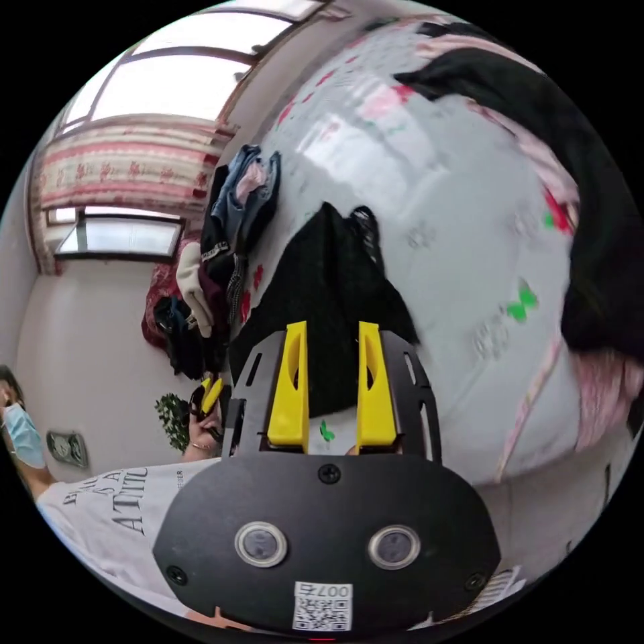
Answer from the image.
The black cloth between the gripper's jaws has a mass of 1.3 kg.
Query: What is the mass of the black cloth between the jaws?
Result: The black cloth between the jaws has a mass of 1.3 kg.
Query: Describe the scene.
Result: A gripper is held over a pale, patterned surface that looks like a bed, with dark clothing spread on it. More clothes are piled or hung along the left side, near windows with a patterned red and white curtain. A person in a face mask and a white shirt with lettering is at the lower left.
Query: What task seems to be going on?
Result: Handling or sorting clothes
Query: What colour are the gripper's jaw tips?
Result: Yellow
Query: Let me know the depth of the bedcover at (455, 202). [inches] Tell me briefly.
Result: Roughly 6 in from the viewpoint.
